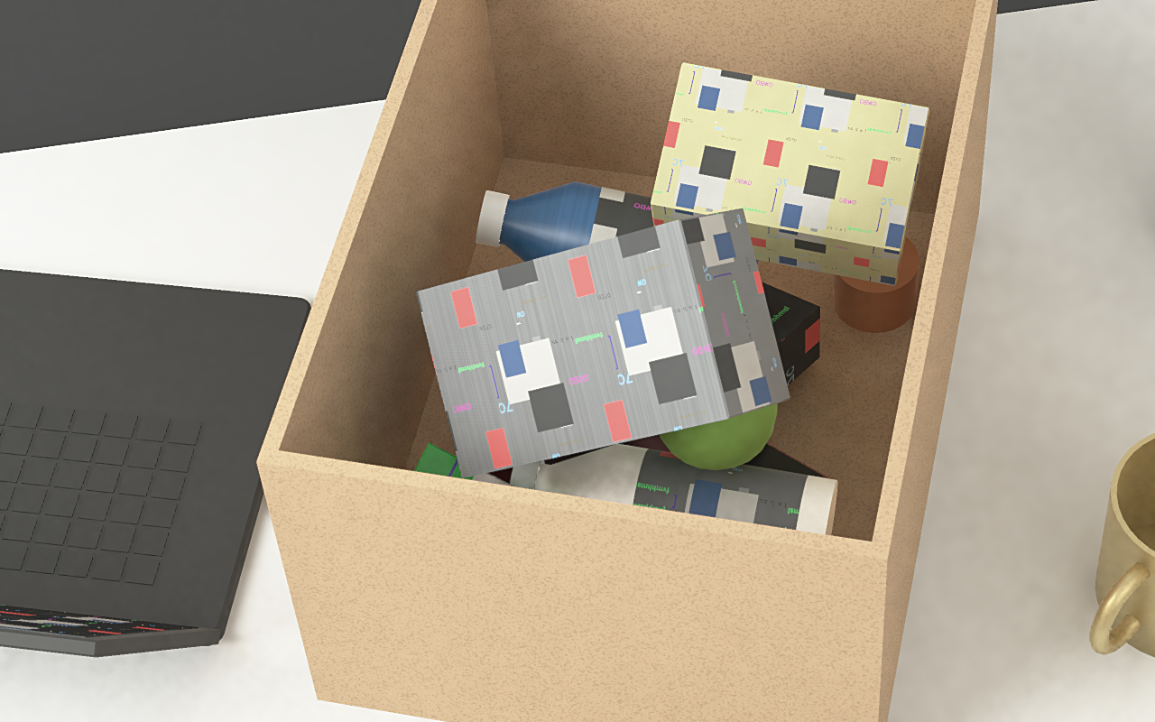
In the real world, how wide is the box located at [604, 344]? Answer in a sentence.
To grasp the box located at [604, 344], the gripper must open about 0.10 m.
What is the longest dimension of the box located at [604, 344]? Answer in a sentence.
End to end, the box located at [604, 344] spans about 0.17 m.
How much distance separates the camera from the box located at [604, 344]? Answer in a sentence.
In this image, the depth of the box located at [604, 344] is roughly 1.34 m.
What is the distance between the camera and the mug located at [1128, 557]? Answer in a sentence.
The mug located at [1128, 557] appears at a camera distance of 1.43 m.
